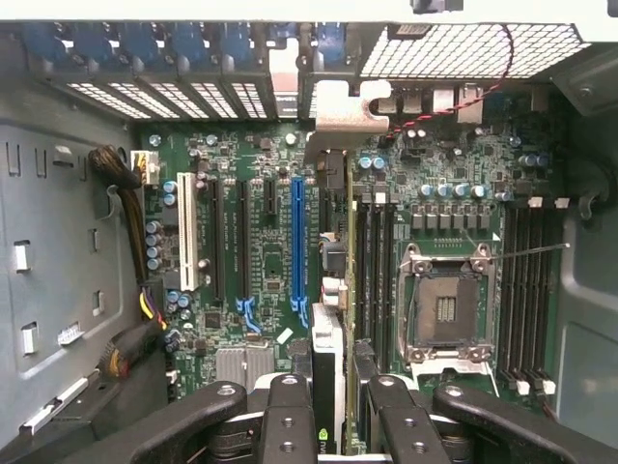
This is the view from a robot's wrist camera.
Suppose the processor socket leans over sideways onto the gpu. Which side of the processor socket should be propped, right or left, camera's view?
Left

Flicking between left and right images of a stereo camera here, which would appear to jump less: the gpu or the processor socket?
The processor socket

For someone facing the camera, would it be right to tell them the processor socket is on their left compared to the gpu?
Yes

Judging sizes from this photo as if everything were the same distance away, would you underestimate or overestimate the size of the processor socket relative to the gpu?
Underestimate

